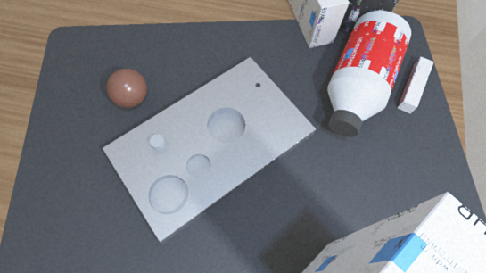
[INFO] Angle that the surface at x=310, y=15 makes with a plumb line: 0°
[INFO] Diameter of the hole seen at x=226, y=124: 0.04 metres
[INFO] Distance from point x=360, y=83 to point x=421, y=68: 0.11 metres
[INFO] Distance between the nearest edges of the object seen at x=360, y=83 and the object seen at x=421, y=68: 0.02 metres
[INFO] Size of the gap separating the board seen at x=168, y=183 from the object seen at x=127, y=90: 0.02 metres
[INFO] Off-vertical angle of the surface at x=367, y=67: 84°
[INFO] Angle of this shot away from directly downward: 23°
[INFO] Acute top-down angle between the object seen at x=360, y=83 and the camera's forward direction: 23°
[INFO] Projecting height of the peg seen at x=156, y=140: 0.01 metres
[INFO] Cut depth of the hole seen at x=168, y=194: 0.01 metres
